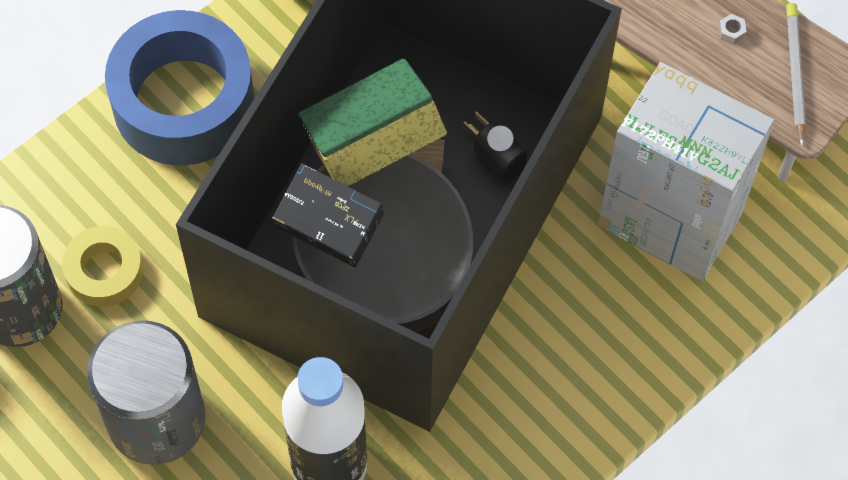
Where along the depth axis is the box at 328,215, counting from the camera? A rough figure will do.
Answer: 5 ft
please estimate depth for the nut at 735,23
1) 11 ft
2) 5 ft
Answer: 2
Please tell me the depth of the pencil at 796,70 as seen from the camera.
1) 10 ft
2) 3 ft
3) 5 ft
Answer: 3
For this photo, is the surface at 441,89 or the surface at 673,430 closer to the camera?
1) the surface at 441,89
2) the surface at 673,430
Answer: 1
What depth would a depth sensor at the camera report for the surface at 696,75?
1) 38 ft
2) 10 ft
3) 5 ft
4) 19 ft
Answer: 3
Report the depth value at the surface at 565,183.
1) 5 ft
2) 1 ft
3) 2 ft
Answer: 1
